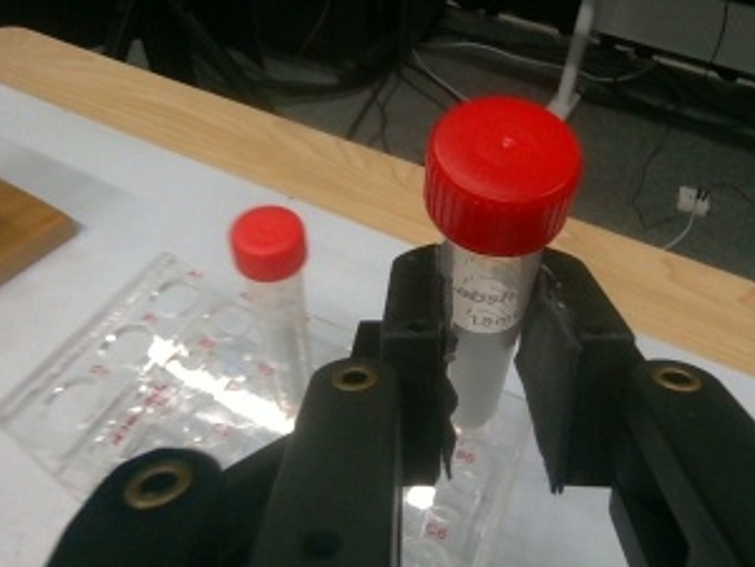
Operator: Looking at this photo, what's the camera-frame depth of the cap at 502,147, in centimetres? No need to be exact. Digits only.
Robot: 6
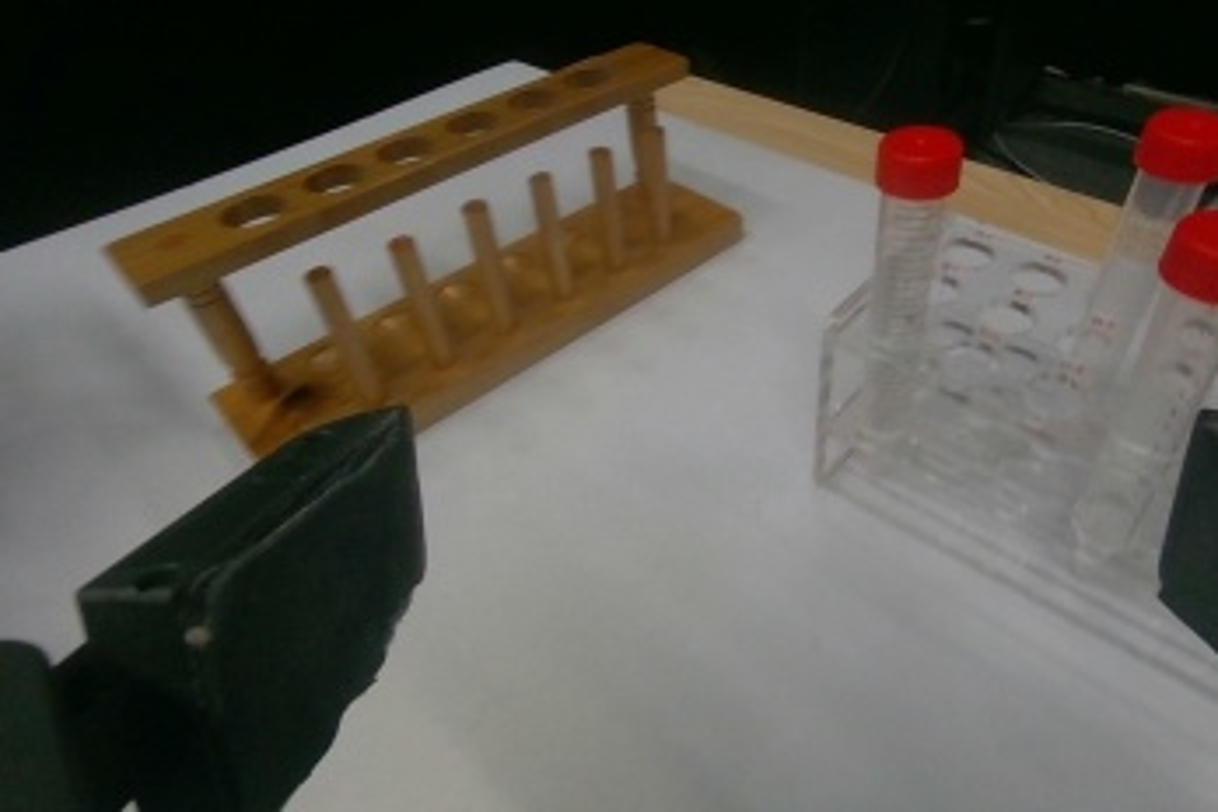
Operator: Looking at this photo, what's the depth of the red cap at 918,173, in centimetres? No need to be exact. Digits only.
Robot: 18
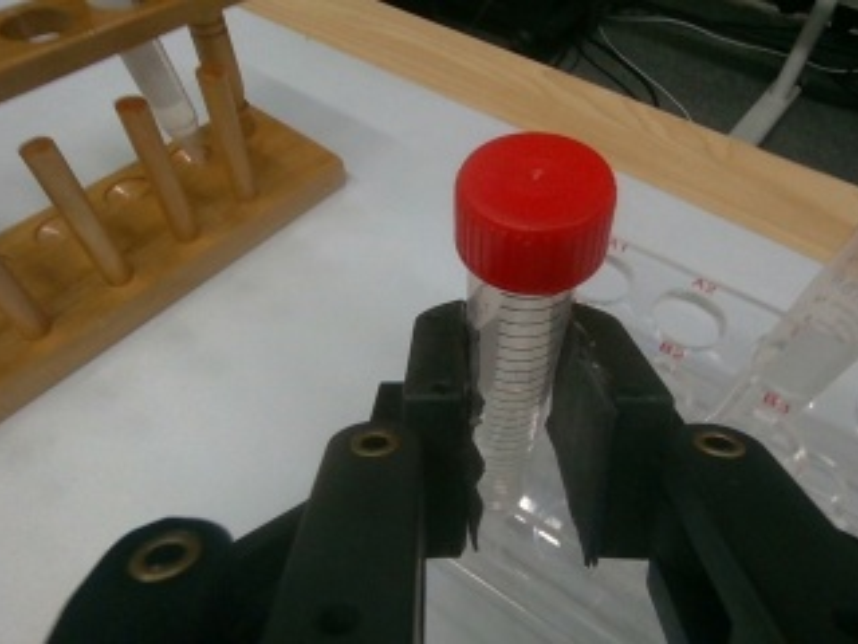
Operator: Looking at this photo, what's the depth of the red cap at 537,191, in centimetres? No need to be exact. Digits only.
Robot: 6
